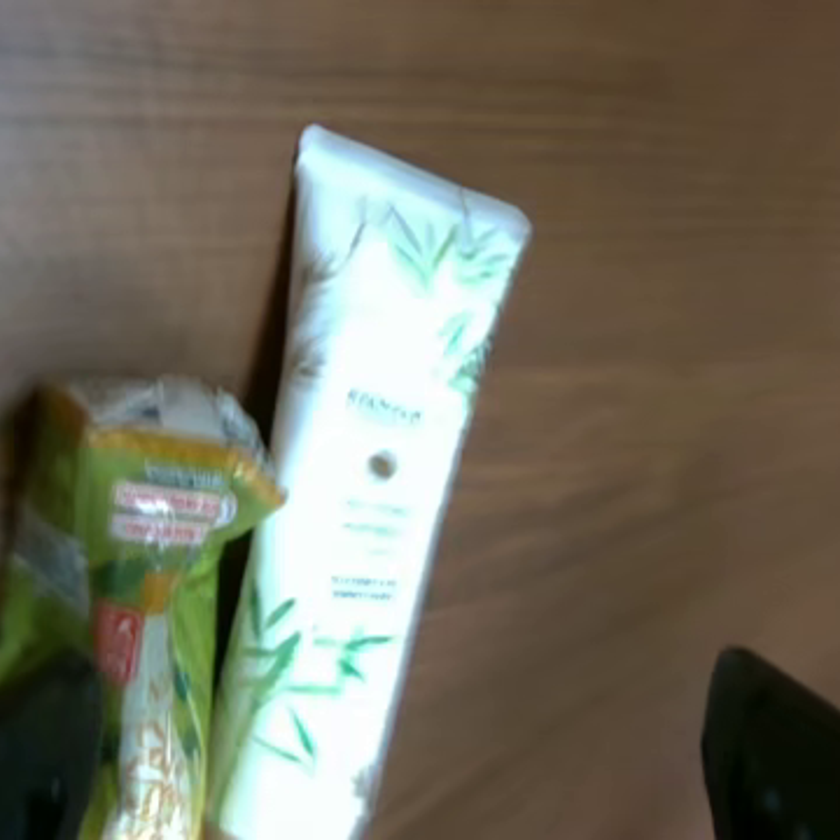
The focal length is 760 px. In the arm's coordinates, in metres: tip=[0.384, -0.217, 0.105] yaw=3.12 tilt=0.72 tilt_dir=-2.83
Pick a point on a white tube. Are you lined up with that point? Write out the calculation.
White tube: pixel (411, 243)
Going straight down, the gripper lands at: (151, 525)
Offset right in the image ≈ 0.090 m
Offset up in the image ≈ 0.054 m
Image right, in the arm's axes = (cos(yaw), sin(yaw)) = (cos(3.12), sin(3.12)) = (-1.000, 0.022)
Image up, in the arm's axes = (-sin(yaw), cos(yaw)) = (-0.022, -1.000)
Move = offset right * image right + offset up * image up = 0.090 * (-1.000, 0.022) + 0.054 * (-0.022, -1.000) = (-0.091, -0.052) m
Goal = tip + move = (0.384, -0.217) + (-0.091, -0.052) = (0.293, -0.269) m
Distance to move = sqrt((-0.091)^2 + (-0.052)^2) = 0.105 m
Lined up (within 0.02 m)? 0.105 >= 0.02, so no
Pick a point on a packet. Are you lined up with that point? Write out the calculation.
Packet: pixel (150, 477)
Going straight down, the gripper lands at: (151, 525)
Offset right in the image ≈ 0.002 m
Offset up in the image ≈ 0.010 m
Image right, in the arm's axes = (cos(yaw), sin(yaw)) = (cos(3.12), sin(3.12)) = (-1.000, 0.022)
Image up, in the arm's axes = (-sin(yaw), cos(yaw)) = (-0.022, -1.000)
Move = offset right * image right + offset up * image up = 0.002 * (-1.000, 0.022) + 0.010 * (-0.022, -1.000) = (-0.002, -0.010) m
Goal = tip + move = (0.384, -0.217) + (-0.002, -0.010) = (0.382, -0.227) m
Distance to move = sqrt((-0.002)^2 + (-0.010)^2) = 0.010 m
Lined up (within 0.02 m)? 0.010 < 0.02, so yes
